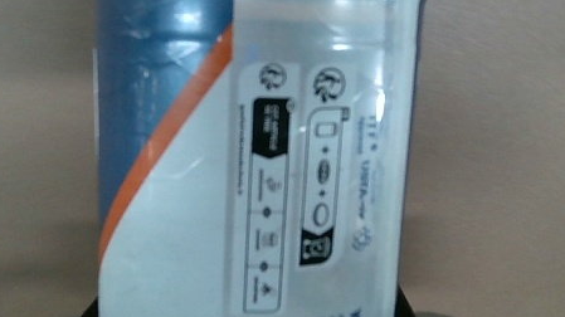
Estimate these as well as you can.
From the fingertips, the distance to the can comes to 10.4 cm.
